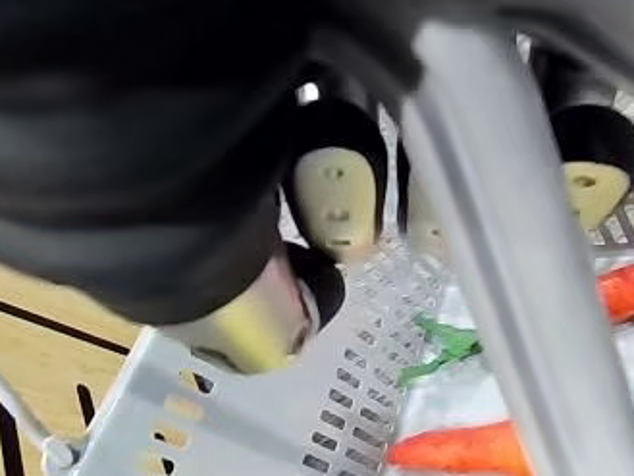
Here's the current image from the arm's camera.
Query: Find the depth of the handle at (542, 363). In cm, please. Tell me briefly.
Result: Depth: 5.5 centimeters.
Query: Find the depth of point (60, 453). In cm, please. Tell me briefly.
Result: Depth: 23.6 centimeters.
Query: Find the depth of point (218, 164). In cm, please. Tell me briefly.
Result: Depth: 6.6 centimeters.
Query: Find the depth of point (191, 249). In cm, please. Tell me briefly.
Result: Depth: 7.1 centimeters.
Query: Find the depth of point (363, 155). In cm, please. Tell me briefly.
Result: Depth: 8.5 centimeters.
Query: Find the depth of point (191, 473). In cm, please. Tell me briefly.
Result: Depth: 25.2 centimeters.
